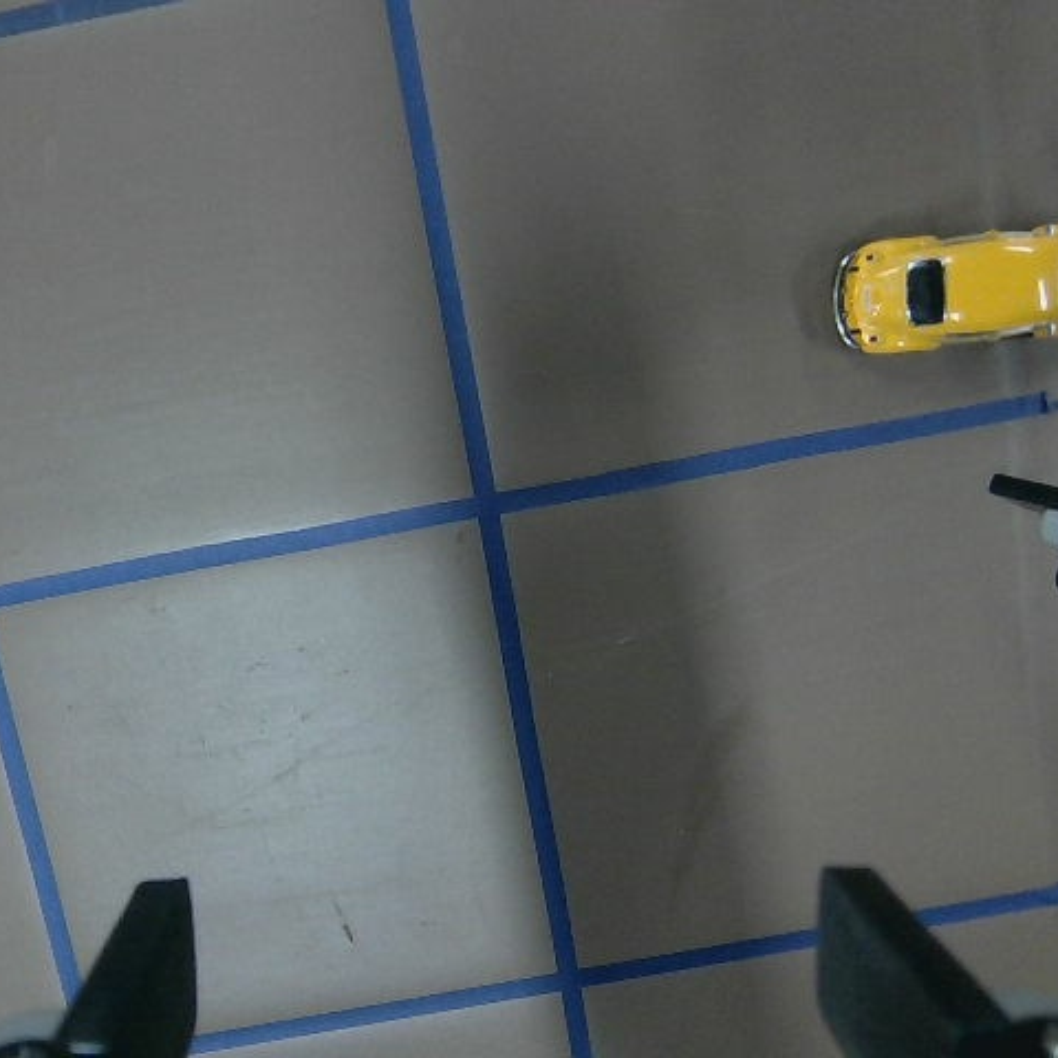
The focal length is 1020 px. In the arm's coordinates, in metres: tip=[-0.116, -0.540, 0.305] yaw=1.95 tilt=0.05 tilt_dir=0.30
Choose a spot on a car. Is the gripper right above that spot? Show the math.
Car: at (924, 292)
Spot straight below the gripper: (448, 554)
Error right in the image ~ 0.194 m
Error up in the image ~ 0.114 m
Image right, in the arm's axes = (cos(yaw), sin(yaw)) = (cos(1.95), sin(1.95)) = (-0.370, 0.929)
Image up, in the arm's axes = (-sin(yaw), cos(yaw)) = (-0.929, -0.370)
Move = error right * image right + error up * image up = 0.194 * (-0.370, 0.929) + 0.114 * (-0.929, -0.370) = (-0.178, 0.138) m
Target = tip + move = (-0.116, -0.540) + (-0.178, 0.138) = (-0.294, -0.402) m
Length of the move = sqrt((-0.178)**2 + 0.138**2) = 0.225 m
Lined up (within 0.02 m)? 0.225 >= 0.02, so no
